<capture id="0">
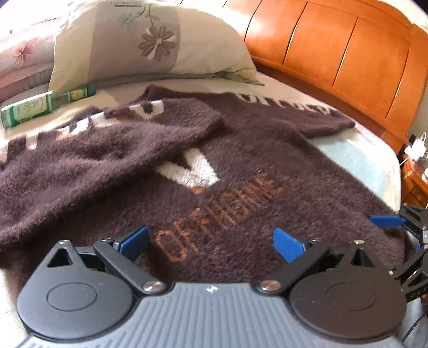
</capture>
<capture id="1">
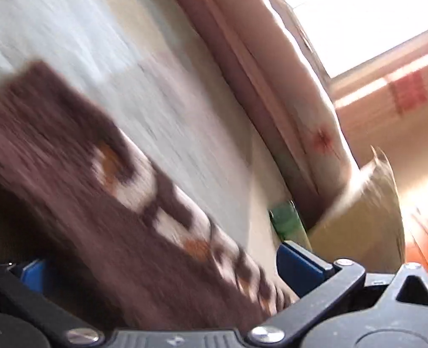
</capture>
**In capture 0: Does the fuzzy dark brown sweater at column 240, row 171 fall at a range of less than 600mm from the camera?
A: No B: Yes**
B

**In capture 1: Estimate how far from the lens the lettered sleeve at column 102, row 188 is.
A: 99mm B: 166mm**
B

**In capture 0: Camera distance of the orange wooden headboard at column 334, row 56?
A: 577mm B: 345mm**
A

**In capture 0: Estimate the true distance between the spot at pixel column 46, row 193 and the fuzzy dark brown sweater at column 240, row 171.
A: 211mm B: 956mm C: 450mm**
A

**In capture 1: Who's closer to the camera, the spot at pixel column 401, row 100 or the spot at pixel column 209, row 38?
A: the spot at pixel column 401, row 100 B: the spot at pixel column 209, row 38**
B

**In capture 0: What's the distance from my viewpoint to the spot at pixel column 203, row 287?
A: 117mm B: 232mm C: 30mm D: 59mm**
D

